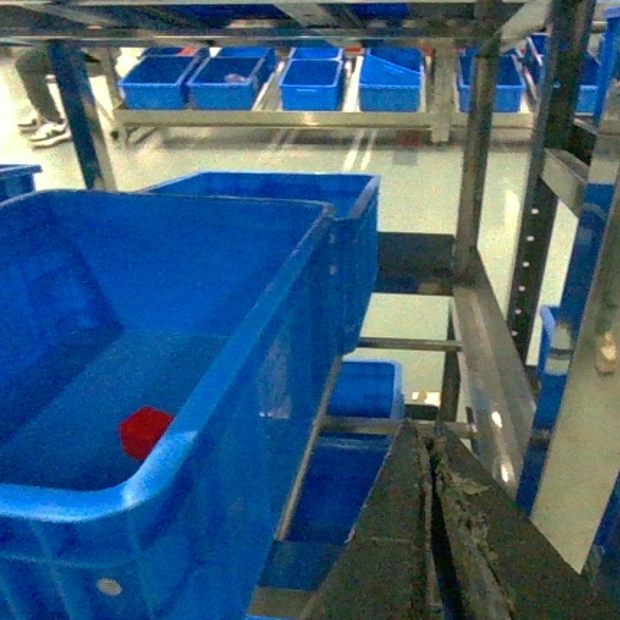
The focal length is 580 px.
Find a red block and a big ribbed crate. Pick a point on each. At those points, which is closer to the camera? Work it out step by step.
Red block: at (142, 430), depth ≈ 46.5 cm
Big ribbed crate: at (52, 315), depth ≈ 62.5 cm
Compare the depths: 46.5 < 62.5
Closer to the camera: red block
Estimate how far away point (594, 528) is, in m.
0.299
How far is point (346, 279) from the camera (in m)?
0.602
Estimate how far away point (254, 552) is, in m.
0.359
